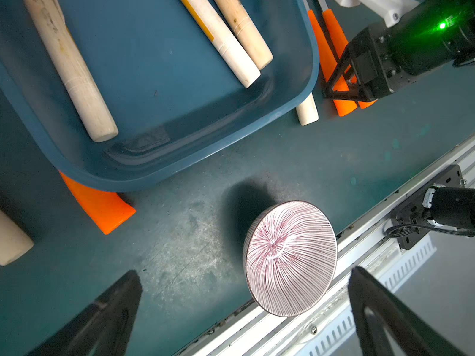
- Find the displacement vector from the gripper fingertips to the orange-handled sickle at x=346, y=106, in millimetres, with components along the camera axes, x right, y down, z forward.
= (155, -141, 192)
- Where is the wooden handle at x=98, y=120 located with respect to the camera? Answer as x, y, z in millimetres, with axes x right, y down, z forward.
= (-127, -46, 182)
